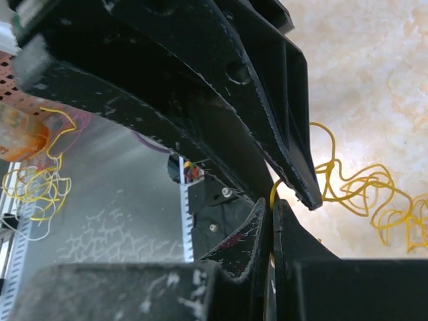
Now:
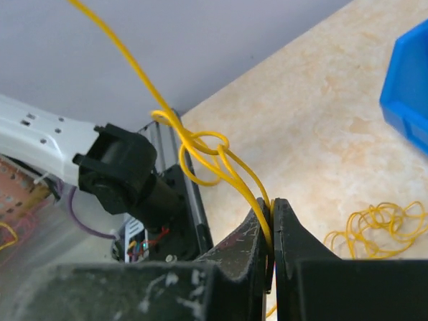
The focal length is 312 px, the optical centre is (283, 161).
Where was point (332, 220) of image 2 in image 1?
[391, 193]
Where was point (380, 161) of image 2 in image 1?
out of view
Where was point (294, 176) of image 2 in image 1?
[357, 132]
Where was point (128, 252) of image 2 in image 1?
[183, 172]
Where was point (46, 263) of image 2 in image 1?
[107, 159]
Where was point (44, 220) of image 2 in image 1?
hidden
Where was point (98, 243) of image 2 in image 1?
[152, 153]
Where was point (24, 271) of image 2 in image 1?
[88, 162]
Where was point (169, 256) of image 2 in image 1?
[225, 187]
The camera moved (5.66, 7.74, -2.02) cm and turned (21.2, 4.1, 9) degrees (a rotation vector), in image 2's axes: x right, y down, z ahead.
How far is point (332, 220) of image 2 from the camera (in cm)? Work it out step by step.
In image 1: (391, 193)
Lens distortion: small
With the camera's turn undone = (391, 193) rotated by (-21.2, -4.1, -9) degrees = (390, 299)
Disparity in y = 299 - 220 = 79 px
Pixels from centre = 299 - 161 = 138 px
Depth = (focal length · move down - pixels from centre · move ahead) / disparity = (312 · 7.74 - 138 · (-2.02)) / 79 = (2414.88 - (-278.76)) / 79 = 2693.64 / 79 = 34.1 cm
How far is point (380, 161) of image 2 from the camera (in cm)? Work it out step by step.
In image 1: out of view, so can't triangulate
Estimated depth ≈ 36.3 cm
